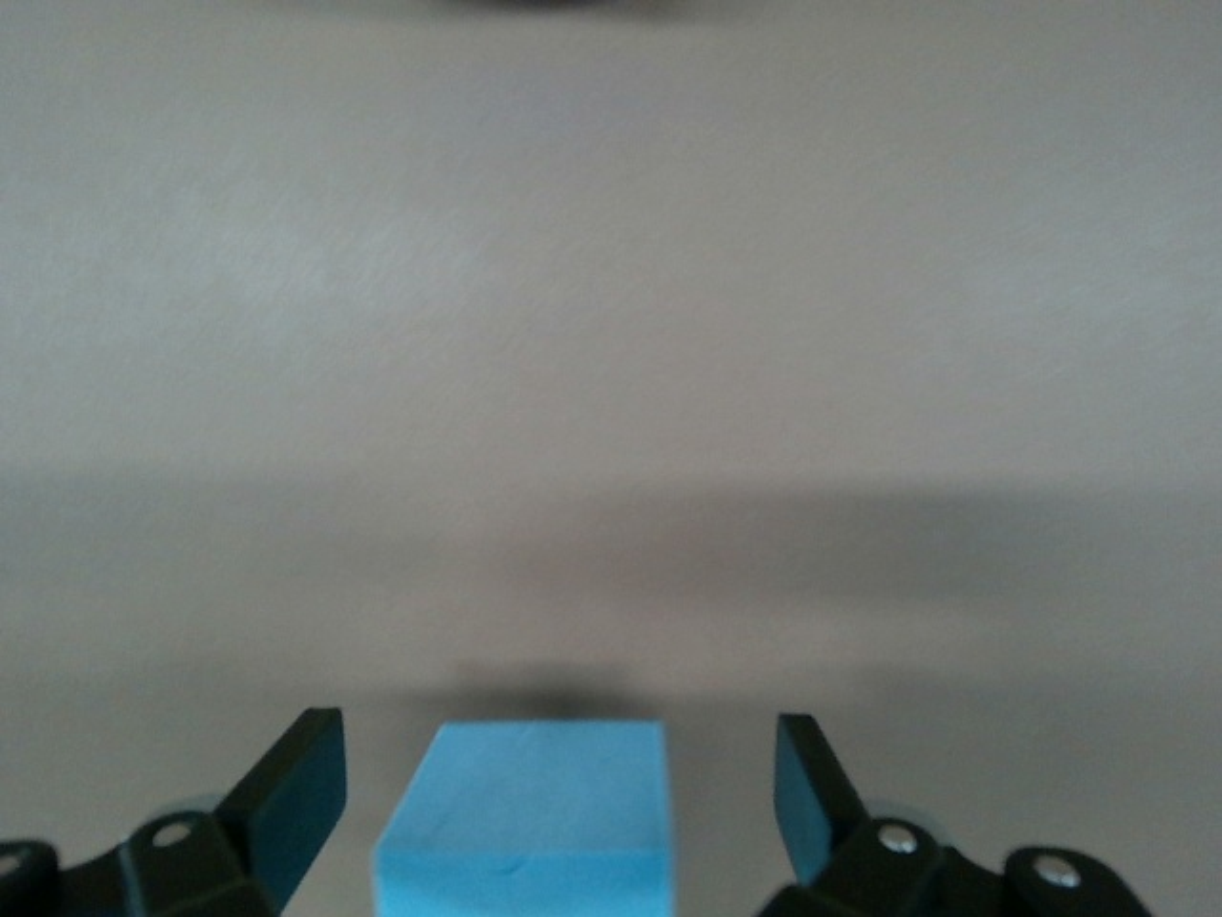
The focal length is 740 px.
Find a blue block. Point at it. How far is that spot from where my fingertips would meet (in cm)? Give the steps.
Where the fingertips would meet: pixel (567, 730), depth ≈ 16.4 cm
Blue block: pixel (524, 820), depth ≈ 16.0 cm
Forward = object depth - fingertip depth = 16.0 - 16.4 = -0.4 cm
Right of the fingertips ≈ -0.9 cm
Down from the fingertips ≈ 1.9 cm
Straight-line distance = √(forward² + right² + down²) = √((-0.4)² + (-0.9)² + 1.9²) = 2.1 cm
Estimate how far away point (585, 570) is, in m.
0.202
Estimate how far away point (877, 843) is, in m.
0.104
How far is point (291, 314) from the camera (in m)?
0.196
